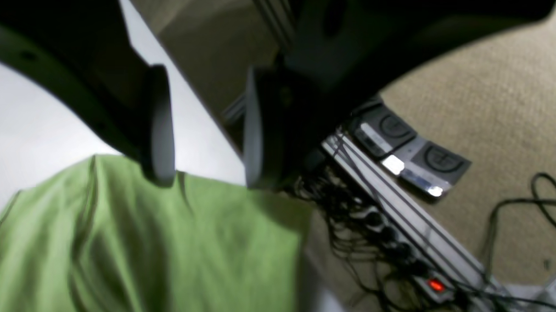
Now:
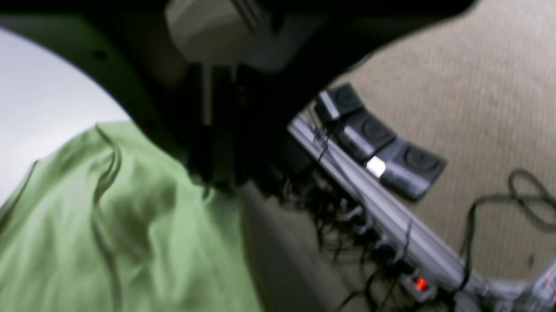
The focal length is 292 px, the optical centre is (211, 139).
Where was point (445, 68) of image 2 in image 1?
[471, 63]
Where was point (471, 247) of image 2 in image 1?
[492, 250]
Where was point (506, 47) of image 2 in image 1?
[534, 43]
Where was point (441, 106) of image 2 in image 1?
[466, 104]
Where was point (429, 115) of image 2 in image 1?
[452, 113]
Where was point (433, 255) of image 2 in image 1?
[450, 258]
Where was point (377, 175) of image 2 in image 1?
[394, 173]
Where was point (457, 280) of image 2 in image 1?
[475, 284]
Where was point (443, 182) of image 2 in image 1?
[465, 183]
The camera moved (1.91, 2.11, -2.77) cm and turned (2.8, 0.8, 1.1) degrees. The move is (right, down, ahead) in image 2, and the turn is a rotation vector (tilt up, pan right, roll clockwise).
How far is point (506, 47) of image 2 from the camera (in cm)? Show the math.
Same point in image 1: (534, 43)
Lens distortion: too large to triangulate
Depth by eye ≈ 74.7 cm
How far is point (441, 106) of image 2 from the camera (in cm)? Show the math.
Same point in image 1: (466, 104)
Lens distortion: small
Without the rotation = (466, 104) rotated by (-2.8, -0.8, -1.1) degrees = (457, 114)
Parallax in x = 457 - 441 = 16 px
Pixels from centre = 457 - 211 = 246 px
Depth = (focal length * move right - pixels from centre * move ahead) / parallax = (292 * 1.91 - 246 * (-2.77)) / 16 = (557.72 - (-681.42)) / 16 = 1239.14 / 16 = 77.4 cm
